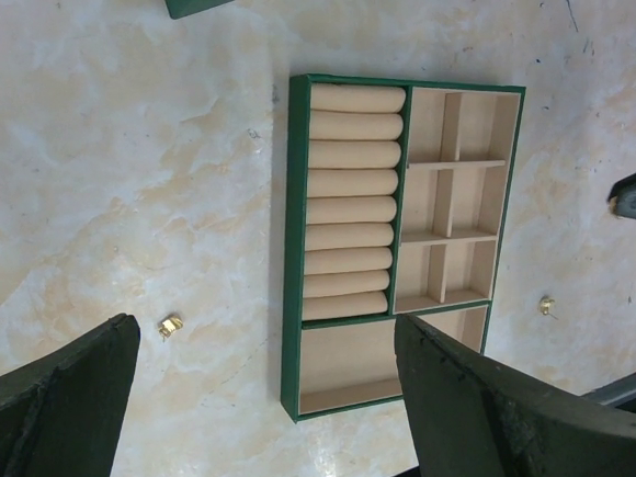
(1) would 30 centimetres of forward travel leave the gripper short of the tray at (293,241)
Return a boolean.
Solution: False
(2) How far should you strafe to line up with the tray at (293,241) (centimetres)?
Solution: With respect to the gripper tips, the lateral displacement of the tray at (293,241) is 1.7 centimetres to the right.
